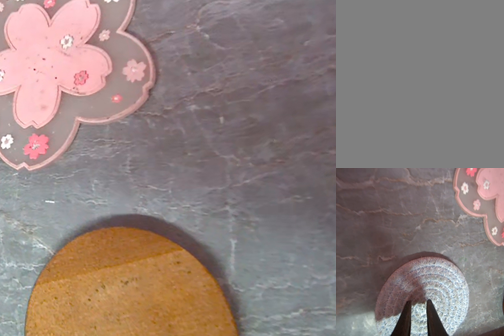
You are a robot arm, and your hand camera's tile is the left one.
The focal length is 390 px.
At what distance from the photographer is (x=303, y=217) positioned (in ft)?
0.802

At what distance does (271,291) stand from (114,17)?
0.612ft

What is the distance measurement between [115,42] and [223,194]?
118 mm

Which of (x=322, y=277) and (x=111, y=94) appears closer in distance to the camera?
(x=322, y=277)

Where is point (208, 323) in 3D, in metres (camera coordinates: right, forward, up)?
(0.017, 0.218, -0.072)

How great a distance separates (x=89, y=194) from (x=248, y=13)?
144 millimetres

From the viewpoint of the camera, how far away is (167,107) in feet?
0.870

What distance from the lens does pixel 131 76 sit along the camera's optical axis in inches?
10.57

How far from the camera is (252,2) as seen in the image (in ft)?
0.931

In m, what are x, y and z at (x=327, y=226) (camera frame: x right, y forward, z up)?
(0.073, 0.243, -0.028)

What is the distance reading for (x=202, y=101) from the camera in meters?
0.265

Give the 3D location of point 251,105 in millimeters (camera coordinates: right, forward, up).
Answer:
(43, 264, 34)

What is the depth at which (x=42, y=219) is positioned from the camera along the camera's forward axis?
0.802 feet

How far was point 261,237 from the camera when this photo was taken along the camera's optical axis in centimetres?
24.2

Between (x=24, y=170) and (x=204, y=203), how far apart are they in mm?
114

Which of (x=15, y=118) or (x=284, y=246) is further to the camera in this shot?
(x=15, y=118)

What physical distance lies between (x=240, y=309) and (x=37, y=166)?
138 mm

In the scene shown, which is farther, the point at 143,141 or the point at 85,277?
the point at 143,141

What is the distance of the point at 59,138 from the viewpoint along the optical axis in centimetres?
26.0

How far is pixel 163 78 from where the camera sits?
0.890 ft
